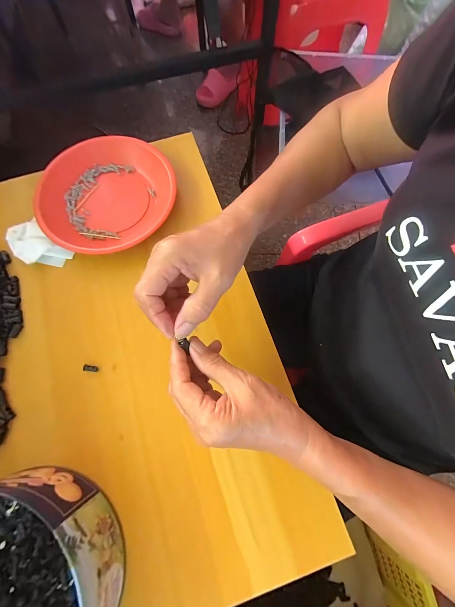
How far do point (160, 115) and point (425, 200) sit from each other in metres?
1.256

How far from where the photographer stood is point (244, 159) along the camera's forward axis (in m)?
1.034

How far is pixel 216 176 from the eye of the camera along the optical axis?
1.073m

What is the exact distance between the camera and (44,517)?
21.9cm

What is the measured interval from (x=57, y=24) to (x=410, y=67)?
162.5cm

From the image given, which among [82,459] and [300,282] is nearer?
[82,459]

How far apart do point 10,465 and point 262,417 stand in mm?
296

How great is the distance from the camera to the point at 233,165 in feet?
3.493

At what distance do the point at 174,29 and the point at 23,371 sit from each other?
1.750 meters

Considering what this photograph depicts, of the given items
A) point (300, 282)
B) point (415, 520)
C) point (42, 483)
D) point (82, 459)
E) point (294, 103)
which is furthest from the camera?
point (294, 103)

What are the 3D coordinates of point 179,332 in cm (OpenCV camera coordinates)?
(-4.2, 2.5, 22.9)

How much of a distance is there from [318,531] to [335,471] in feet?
0.412

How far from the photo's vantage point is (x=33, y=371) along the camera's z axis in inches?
12.71

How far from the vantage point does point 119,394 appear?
1.034ft

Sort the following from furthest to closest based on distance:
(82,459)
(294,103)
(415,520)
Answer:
(294,103), (82,459), (415,520)

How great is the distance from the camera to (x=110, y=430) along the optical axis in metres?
0.301

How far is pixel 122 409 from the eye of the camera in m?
0.309

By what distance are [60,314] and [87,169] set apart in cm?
23.3

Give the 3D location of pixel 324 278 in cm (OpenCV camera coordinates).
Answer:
(15.1, -3.8, 40.6)

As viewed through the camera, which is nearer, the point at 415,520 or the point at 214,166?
the point at 415,520

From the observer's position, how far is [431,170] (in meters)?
0.173

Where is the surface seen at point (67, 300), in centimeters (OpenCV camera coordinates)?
(-20.5, -0.4, 33.8)

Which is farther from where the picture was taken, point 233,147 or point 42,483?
point 233,147
